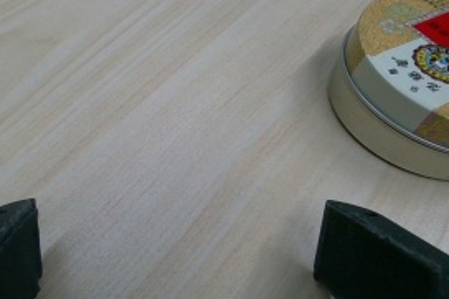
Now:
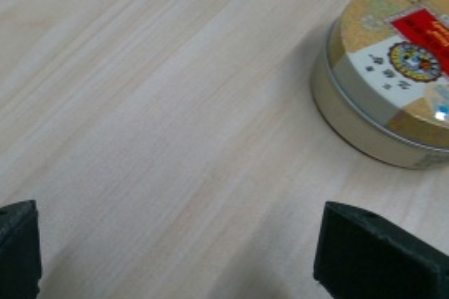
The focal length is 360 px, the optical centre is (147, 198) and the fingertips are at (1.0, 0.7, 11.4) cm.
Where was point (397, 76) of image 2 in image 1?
[424, 77]
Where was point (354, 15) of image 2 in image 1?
[372, 20]
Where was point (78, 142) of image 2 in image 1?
[81, 154]
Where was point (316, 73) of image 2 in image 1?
[333, 82]
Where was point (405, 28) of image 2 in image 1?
[429, 31]
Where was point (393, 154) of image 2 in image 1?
[425, 164]
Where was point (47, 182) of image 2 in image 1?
[47, 194]
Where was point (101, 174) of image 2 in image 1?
[104, 186]
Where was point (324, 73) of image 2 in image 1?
[343, 80]
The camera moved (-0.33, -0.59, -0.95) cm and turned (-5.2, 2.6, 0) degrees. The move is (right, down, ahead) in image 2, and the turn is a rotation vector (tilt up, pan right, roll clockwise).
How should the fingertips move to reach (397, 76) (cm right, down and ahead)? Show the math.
Match in image 1: (424, 77)
Lens distortion: small
Corrected for the turn = (424, 77) rotated by (5.2, -2.6, 0) degrees = (408, 44)
Shift in y = 44 − 76 = -32 px
Pixels from centre = 44 − 198 = -154 px
Depth = (focal length × move down − pixels from centre × move ahead) ÷ shift = (360 × (-0.59) − (-154) × (-0.95)) ÷ (-32) = (-212.4 − 146.3) ÷ (-32) = -358.7 ÷ (-32) = 11.2 cm
Right of the camera ≈ 7.9 cm
Down from the camera ≈ -3.9 cm
Offset = (right, down, depth) − fingertips = (7.9, -3.9, 11.2) − (1.0, 0.7, 11.4) = (6.9, -4.6, -0.2) cm
Between the fingers? no
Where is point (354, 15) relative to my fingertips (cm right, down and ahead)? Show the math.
Match in image 1: (372, 20)
Lens distortion: small
Corrected for the turn = (372, 20) rotated by (5.2, -2.6, 0) degrees = (360, -17)
Shift in y = -17 − 15 = -32 px
Pixels from centre = -17 − 198 = -215 px
Depth = (focal length × move down − pixels from centre × move ahead) ÷ shift = (360 × (-0.59) − (-215) × (-0.95)) ÷ (-32) = (-212.4 − 204.25) ÷ (-32) = -416.65 ÷ (-32) = 13.0 cm
Right of the camera ≈ 7.6 cm
Down from the camera ≈ -6.7 cm
Offset = (right, down, depth) − fingertips = (7.6, -6.7, 13.0) − (1.0, 0.7, 11.4) = (6.6, -7.4, 1.6) cm
Between the fingers? no
